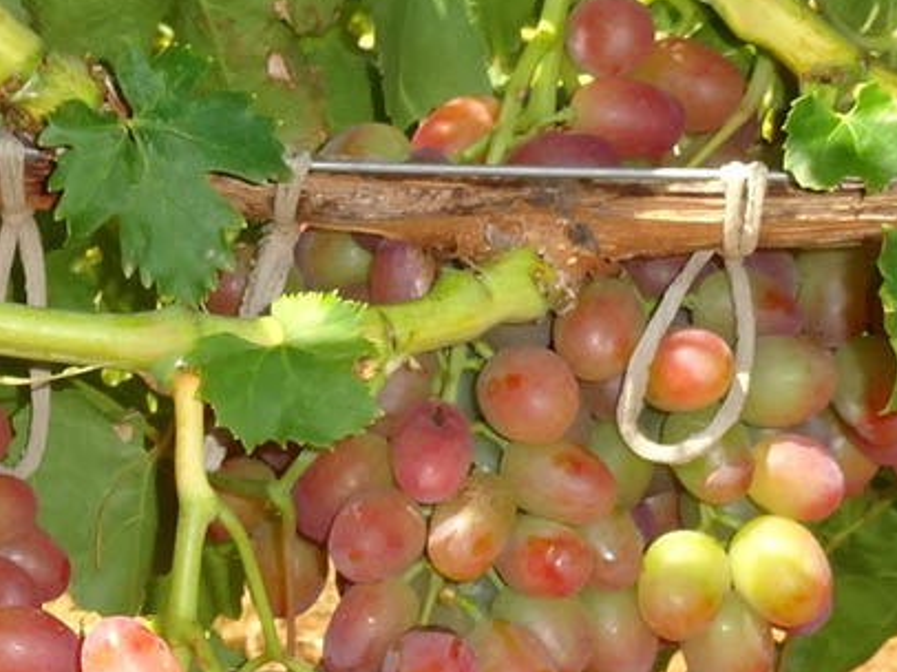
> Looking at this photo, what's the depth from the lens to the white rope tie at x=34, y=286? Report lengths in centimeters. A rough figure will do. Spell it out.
seventy-nine centimetres
